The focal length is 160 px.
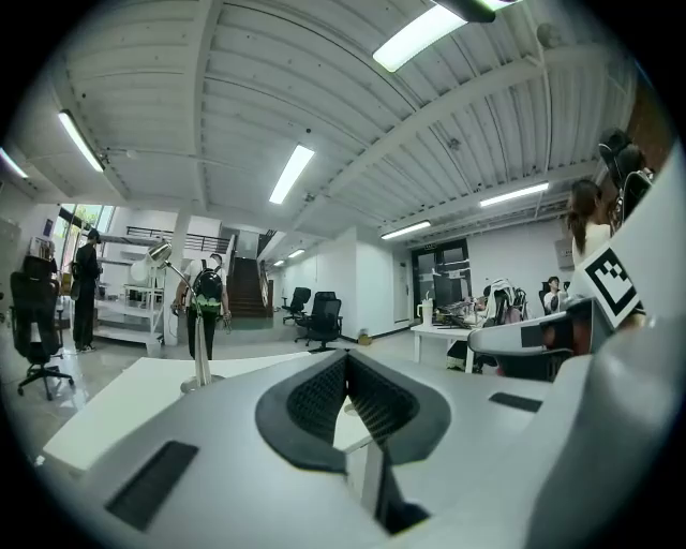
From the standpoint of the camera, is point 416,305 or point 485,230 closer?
point 485,230

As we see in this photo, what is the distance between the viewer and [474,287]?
3.631m

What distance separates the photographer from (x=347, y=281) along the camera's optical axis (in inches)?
150.02

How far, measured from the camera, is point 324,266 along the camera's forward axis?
15.246 feet

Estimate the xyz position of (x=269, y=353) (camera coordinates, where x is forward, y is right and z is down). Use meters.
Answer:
(2.540, -1.302, 1.427)

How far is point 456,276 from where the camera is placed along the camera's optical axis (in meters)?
4.099

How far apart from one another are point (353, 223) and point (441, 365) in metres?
3.414

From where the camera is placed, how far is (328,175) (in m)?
2.245

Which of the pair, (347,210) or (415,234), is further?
(415,234)

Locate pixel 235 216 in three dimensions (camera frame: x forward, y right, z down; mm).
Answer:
(2972, -2301, -1208)

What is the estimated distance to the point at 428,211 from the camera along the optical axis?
306.3cm

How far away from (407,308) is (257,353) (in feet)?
13.590

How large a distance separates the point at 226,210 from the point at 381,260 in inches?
150.12

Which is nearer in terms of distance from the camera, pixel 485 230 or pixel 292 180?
pixel 292 180

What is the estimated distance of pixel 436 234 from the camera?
4.290 metres

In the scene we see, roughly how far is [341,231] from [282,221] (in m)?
1.517

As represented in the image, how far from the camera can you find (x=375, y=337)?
371.1cm

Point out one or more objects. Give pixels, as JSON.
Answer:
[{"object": "table", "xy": [117, 397]}]
